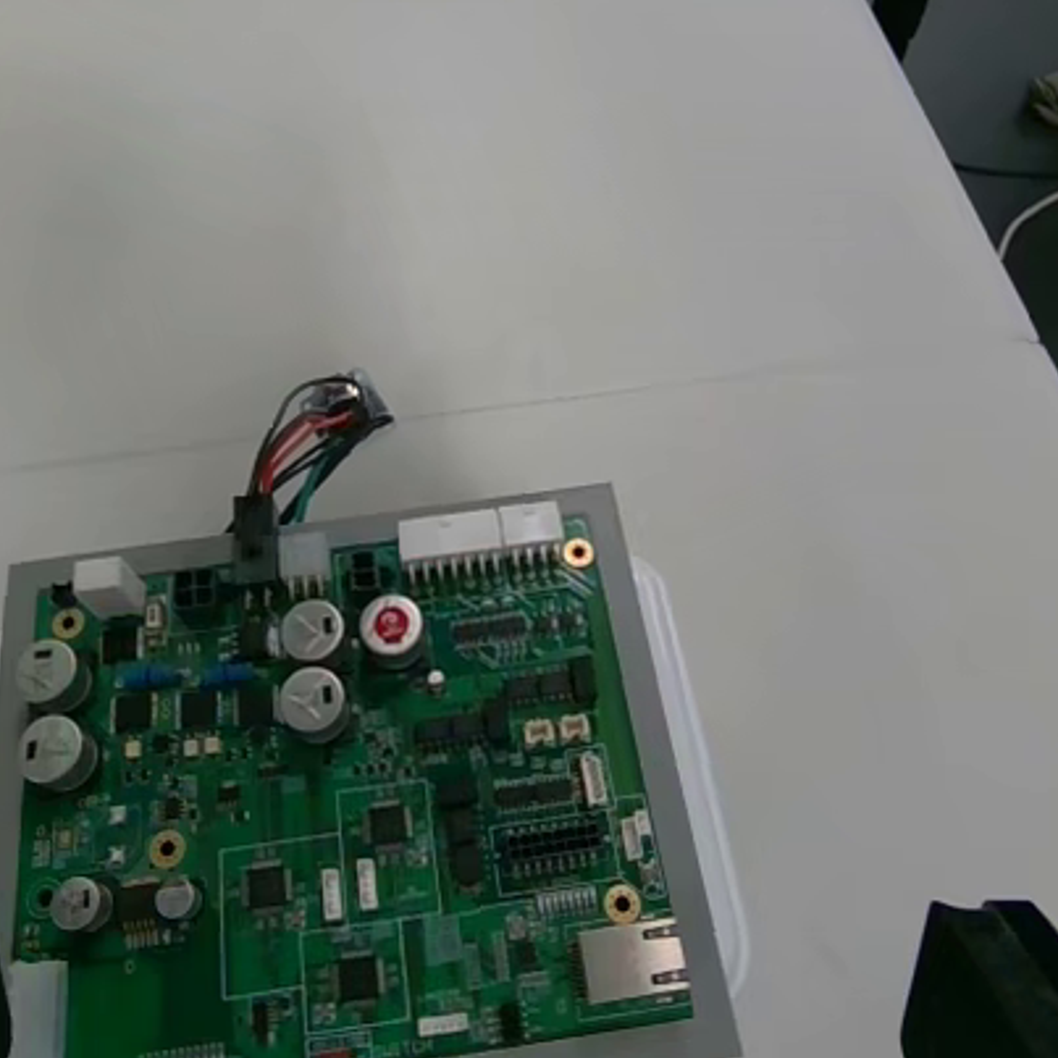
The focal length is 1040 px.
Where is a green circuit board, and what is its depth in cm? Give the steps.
Pixel: (484, 833)
Edge pixels: (18, 859), (638, 764)
Apparent size = √((638 - 18)² + (859 - 764)²) = 627 px
True size ≈ 17.2 cm
Distance = focal length × true size / apparent size = 1040 × 17.2 / 627 = 28.5 cm
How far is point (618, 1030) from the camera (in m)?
0.257
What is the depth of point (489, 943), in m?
0.268
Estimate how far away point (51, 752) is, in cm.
28.1
